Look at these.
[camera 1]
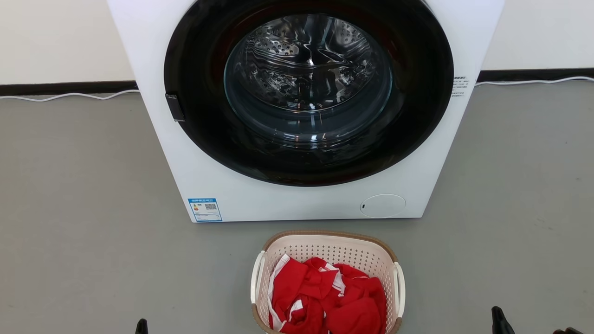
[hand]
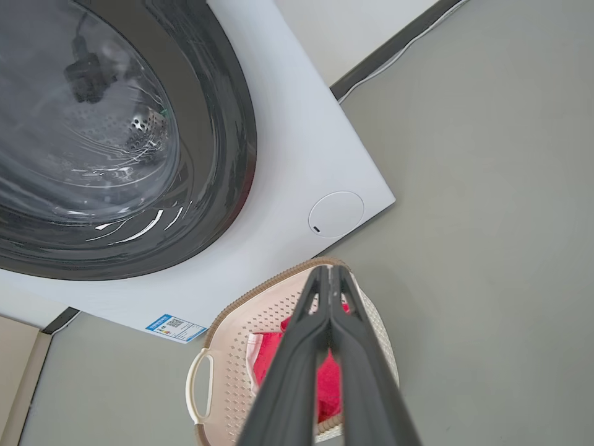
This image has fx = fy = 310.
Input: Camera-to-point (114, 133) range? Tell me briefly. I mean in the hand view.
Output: The range from the camera to point (114, 133) is 433 mm.
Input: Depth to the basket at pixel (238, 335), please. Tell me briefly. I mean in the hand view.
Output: Seen from the camera, the basket at pixel (238, 335) lies at a depth of 513 mm.
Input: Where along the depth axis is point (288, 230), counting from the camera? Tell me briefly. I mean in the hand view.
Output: Point (288, 230) has a depth from the camera of 543 mm.
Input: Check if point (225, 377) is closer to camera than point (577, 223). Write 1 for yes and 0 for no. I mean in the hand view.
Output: 0
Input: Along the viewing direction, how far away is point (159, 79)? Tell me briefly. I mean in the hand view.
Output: The estimated depth of point (159, 79) from the camera is 354 mm.
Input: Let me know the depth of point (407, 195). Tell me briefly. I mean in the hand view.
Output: In camera coordinates, point (407, 195) has a depth of 562 mm.
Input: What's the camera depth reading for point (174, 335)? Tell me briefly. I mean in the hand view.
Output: Point (174, 335) lies at roughly 670 mm from the camera.
